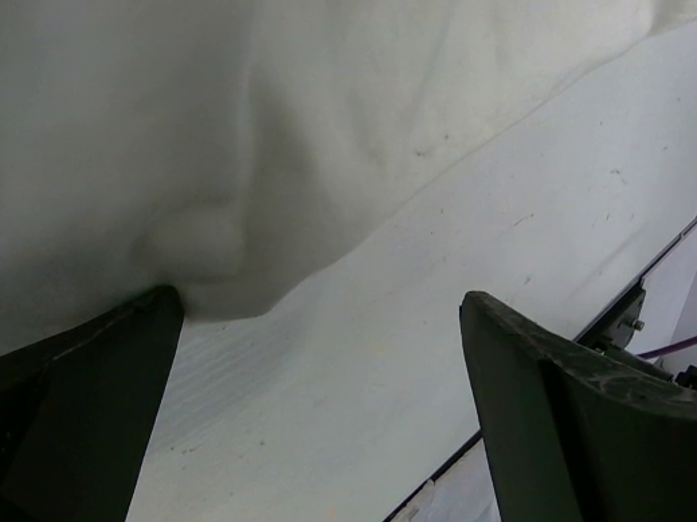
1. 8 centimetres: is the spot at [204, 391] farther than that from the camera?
yes
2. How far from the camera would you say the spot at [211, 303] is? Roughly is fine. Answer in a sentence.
It's 16 centimetres away.
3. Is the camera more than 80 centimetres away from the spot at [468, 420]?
no
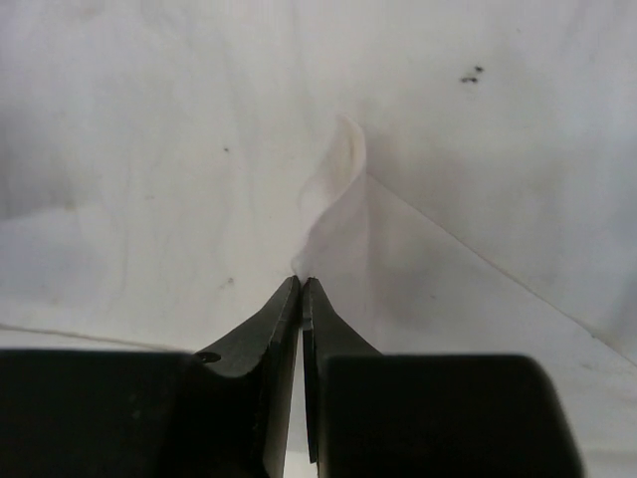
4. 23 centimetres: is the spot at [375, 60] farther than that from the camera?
no
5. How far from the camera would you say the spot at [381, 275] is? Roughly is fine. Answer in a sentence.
It's 19 centimetres away.
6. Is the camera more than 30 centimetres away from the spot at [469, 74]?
no
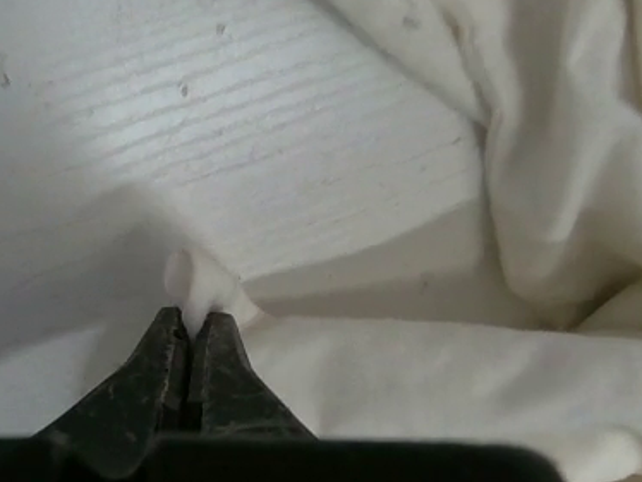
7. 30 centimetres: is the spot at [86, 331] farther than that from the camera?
no
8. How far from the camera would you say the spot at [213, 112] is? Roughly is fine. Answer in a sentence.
It's 14 centimetres away.
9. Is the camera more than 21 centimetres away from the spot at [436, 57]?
no
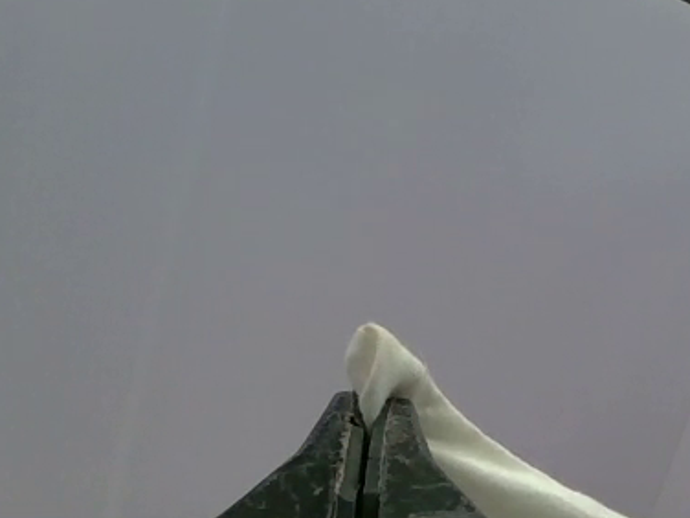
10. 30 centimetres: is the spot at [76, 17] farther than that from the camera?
yes
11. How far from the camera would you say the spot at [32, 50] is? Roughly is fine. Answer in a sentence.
It's 73 centimetres away.
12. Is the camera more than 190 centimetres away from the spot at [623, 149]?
no
